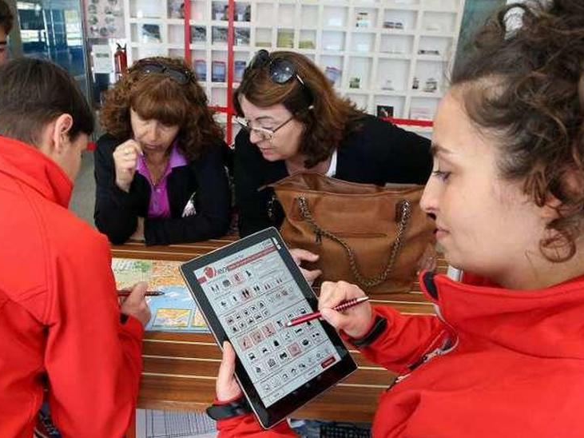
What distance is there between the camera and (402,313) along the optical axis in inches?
51.3

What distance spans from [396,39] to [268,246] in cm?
316

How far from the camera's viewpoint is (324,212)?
1.33 m

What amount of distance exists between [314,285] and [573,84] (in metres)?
0.88

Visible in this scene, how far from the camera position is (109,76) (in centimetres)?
429

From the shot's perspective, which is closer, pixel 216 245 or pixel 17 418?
pixel 17 418

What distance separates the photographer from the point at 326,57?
3.82 metres

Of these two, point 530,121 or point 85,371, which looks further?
point 85,371

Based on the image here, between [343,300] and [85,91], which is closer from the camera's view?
[343,300]

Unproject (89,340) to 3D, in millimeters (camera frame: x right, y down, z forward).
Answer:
(-382, 229, 913)

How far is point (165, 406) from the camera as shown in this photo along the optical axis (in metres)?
1.01

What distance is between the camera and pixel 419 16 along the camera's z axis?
3642 millimetres

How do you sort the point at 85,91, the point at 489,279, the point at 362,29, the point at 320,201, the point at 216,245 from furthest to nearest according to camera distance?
the point at 85,91
the point at 362,29
the point at 216,245
the point at 320,201
the point at 489,279

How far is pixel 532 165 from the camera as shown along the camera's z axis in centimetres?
63

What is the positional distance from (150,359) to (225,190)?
838mm

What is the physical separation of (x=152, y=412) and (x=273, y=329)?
0.74 meters

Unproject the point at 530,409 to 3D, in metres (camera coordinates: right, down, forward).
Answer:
(0.28, 0.23, 0.62)

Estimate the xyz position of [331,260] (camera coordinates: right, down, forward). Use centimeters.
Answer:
(10, 11, 133)

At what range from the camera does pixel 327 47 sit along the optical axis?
3770 millimetres

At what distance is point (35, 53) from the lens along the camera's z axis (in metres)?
5.04

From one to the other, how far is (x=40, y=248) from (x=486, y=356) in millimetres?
730

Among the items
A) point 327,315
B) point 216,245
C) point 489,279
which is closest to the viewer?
point 489,279

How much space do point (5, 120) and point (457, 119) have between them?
0.91 m
